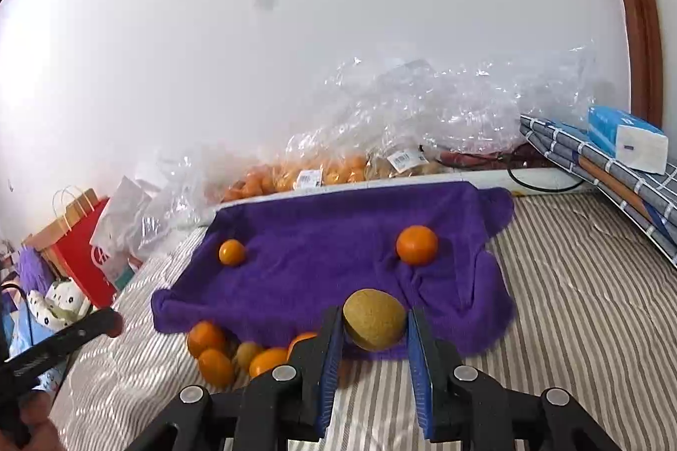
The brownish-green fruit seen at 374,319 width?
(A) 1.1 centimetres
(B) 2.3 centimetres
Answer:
B
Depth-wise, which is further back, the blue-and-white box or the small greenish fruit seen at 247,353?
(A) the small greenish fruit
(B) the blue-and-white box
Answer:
B
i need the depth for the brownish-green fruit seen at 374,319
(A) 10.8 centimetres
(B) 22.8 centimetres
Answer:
A
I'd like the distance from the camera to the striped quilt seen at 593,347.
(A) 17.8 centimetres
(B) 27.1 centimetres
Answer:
A
